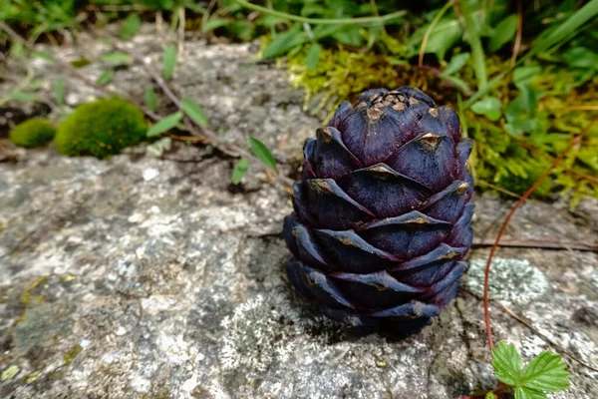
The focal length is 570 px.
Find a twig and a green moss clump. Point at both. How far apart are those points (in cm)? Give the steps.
Twig: at (537, 244), depth ~ 20.6 cm
Green moss clump: at (101, 129), depth ~ 24.5 cm
Difference in the image plane ~ 17.8 cm
Depth difference = 24.5 - 20.6 = 3.9 cm
Straight-line distance = sqrt(difference in the image plane**2 + depth difference**2) = sqrt(17.8**2 + 3.9**2) = 18.2 cm
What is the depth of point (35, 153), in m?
0.251
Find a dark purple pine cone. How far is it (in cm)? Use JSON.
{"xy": [382, 212], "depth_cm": 16.6}
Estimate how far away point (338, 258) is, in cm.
17.2
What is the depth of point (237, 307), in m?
0.190
